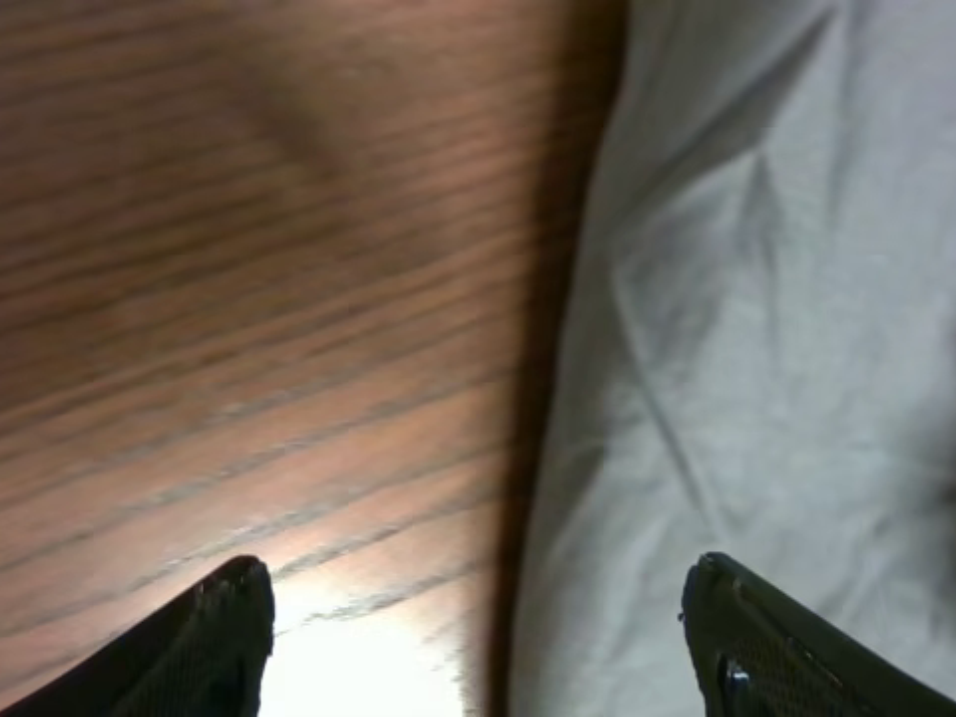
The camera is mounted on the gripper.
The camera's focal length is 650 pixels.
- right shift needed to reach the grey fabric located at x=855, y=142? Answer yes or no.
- yes
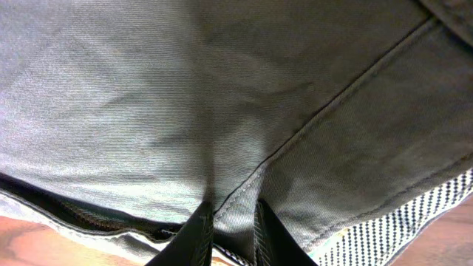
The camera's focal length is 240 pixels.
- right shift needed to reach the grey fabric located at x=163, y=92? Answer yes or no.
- no
